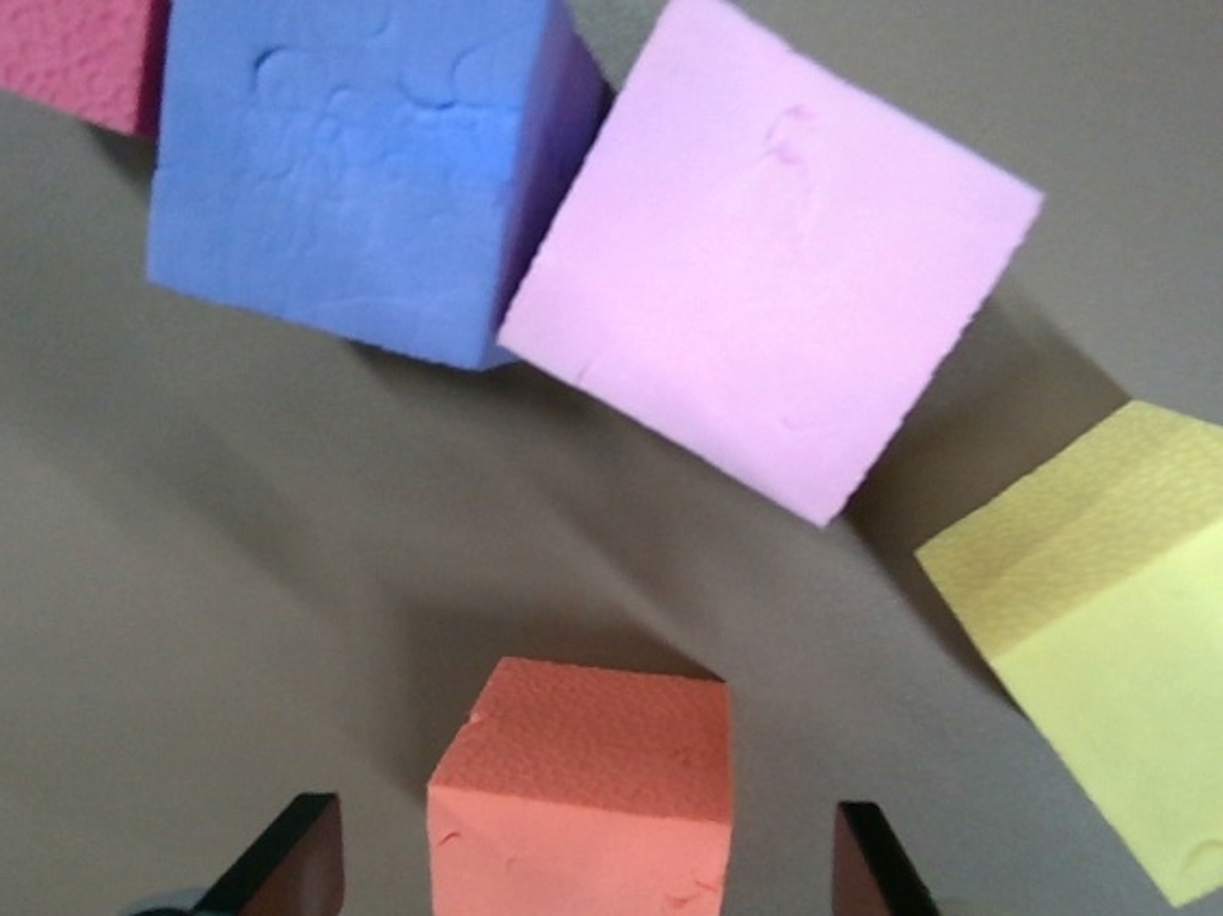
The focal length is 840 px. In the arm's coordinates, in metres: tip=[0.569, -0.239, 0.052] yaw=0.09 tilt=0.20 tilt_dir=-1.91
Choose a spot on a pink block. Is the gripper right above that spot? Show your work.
Pink block: at (580, 793)
Spot straight below the gripper: (589, 844)
Offset right in the image ≈ -0.002 m
Offset up in the image ≈ 0.009 m
Image right, in the arm's axes = (cos(yaw), sin(yaw)) = (cos(0.09), sin(0.09)) = (0.996, 0.090)
Image up, in the arm's axes = (-sin(yaw), cos(yaw)) = (-0.090, 0.996)
Move = offset right × image right + offset up × image up = -0.002 × (0.996, 0.090) + 0.009 × (-0.090, 0.996) = (-0.003, 0.009) m
New position = tip + move = (0.569, -0.239) + (-0.003, 0.009) = (0.566, -0.230) m
Distance to move = √((-0.003)² + 0.009²) = 0.009 m
Lined up (within 0.02 m)? 0.009 < 0.02, so yes
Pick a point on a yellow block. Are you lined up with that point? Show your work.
Yellow block: at (1137, 588)
Spot straight below the gripper: (589, 844)
Offset right in the image ≈ 0.094 m
Offset up in the image ≈ 0.055 m
Image right, in the arm's axes = (cos(yaw), sin(yaw)) = (cos(0.09), sin(0.09)) = (0.996, 0.090)
Image up, in the arm's axes = (-sin(yaw), cos(yaw)) = (-0.090, 0.996)
Move = offset right × image right + offset up × image up = 0.094 × (0.996, 0.090) + 0.055 × (-0.090, 0.996) = (0.089, 0.063) m
New position = tip + move = (0.569, -0.239) + (0.089, 0.063) = (0.658, -0.176) m
Distance to move = √(0.089² + 0.063²) = 0.109 m
Lined up (within 0.02 m)? 0.109 ≥ 0.02, so no
